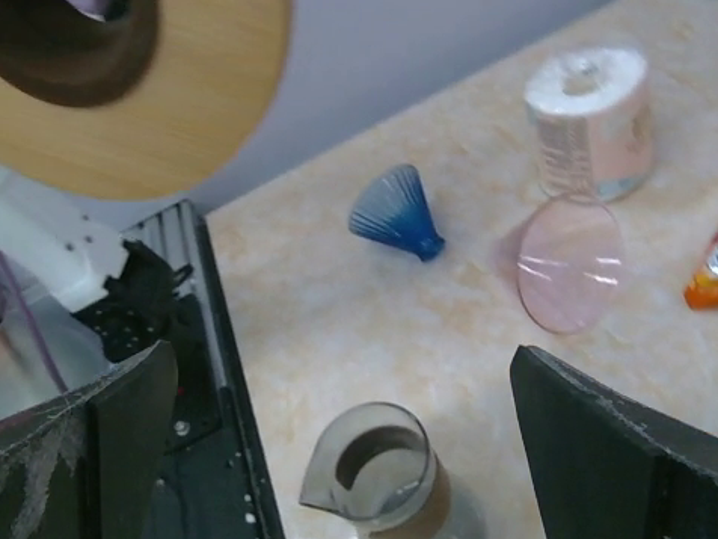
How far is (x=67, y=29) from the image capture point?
0.162 metres

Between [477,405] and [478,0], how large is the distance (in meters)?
0.587

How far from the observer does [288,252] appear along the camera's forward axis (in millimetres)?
692

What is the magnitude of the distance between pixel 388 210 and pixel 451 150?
0.170 m

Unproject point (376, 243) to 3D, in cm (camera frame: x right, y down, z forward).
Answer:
(1.9, -2.8, 65.0)

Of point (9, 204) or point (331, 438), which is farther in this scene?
point (9, 204)

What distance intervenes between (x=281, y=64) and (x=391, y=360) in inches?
16.55

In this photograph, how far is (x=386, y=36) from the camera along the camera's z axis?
80.2 cm

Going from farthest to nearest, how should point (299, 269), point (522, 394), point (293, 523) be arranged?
point (299, 269), point (293, 523), point (522, 394)

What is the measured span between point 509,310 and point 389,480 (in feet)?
0.789

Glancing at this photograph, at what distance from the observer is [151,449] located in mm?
129

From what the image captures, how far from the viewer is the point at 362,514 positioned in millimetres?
325

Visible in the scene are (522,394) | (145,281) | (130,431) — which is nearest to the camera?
(130,431)

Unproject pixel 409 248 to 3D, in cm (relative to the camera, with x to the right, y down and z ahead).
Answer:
(5.1, -2.1, 59.7)

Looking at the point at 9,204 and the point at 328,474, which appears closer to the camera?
the point at 328,474

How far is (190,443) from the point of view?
544 millimetres

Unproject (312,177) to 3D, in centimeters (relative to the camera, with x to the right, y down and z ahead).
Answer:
(-6.0, -12.0, 77.9)

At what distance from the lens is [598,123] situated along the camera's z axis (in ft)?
1.660

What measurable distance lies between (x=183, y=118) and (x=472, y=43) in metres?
0.775

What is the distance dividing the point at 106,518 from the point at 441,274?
0.500 meters

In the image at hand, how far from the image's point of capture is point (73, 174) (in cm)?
17.2

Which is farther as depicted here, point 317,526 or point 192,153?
point 317,526

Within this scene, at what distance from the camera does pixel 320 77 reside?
0.808m
